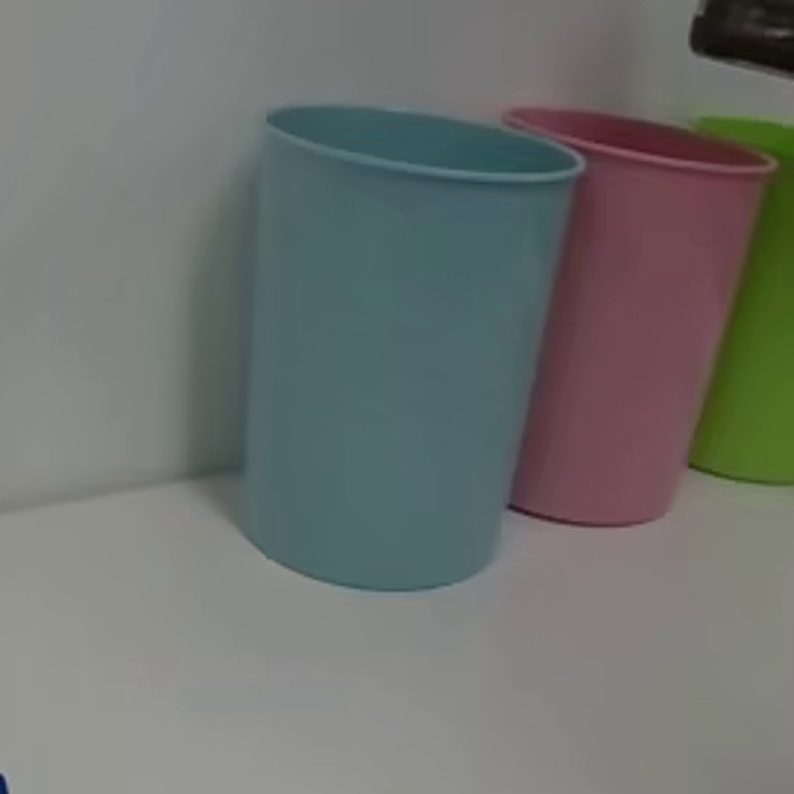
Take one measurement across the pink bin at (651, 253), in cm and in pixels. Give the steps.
Real span ≈ 23.3 cm
Edge pixels: (640, 121), (640, 520)
Span in the image = 520 - 121 = 399 px
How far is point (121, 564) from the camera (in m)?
0.554
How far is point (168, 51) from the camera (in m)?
0.530
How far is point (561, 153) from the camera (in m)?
0.555
